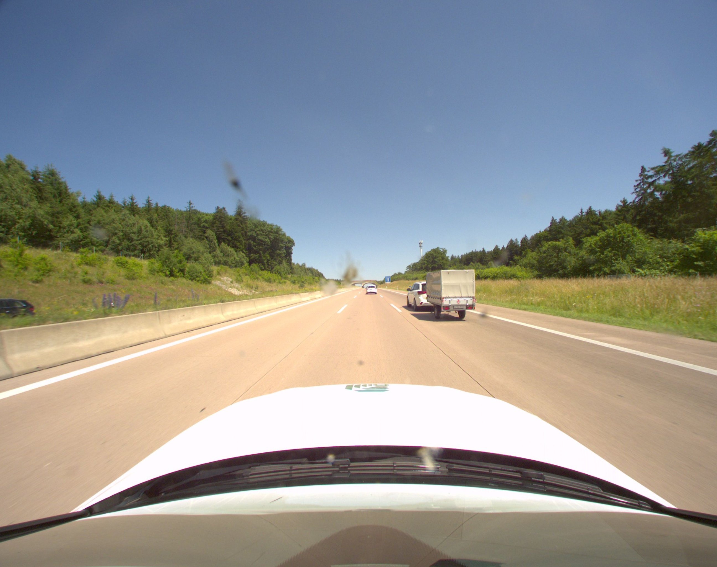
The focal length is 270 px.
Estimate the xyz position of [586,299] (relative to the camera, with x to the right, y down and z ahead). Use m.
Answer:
(12.25, 0.95, 14.72)

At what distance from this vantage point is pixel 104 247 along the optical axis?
5246 centimetres

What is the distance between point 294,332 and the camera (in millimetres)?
8700

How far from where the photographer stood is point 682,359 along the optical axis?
5.11 metres

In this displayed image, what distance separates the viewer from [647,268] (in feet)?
99.5

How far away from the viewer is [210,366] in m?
5.19

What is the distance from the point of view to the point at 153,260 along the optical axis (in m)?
52.3

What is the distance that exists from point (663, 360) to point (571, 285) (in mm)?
15942

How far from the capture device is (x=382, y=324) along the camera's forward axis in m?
10.1

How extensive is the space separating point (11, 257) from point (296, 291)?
32.3 m

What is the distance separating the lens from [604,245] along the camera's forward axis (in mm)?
37575

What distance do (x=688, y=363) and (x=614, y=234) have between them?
4193cm

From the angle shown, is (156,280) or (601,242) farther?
(156,280)

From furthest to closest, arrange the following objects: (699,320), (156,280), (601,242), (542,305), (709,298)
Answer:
(156,280) > (601,242) > (542,305) > (709,298) > (699,320)

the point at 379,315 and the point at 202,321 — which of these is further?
the point at 379,315

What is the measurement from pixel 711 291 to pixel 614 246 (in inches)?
1247

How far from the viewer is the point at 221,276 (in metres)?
71.8

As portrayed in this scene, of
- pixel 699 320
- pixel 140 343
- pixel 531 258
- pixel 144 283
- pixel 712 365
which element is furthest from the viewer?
pixel 531 258

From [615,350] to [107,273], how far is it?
52.8 meters

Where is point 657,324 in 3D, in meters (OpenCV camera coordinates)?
(9.60, 1.36, 8.75)

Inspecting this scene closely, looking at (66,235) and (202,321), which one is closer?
(202,321)

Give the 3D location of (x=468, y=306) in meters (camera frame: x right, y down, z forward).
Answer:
(3.71, 0.87, 9.48)

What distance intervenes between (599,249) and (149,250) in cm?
8204
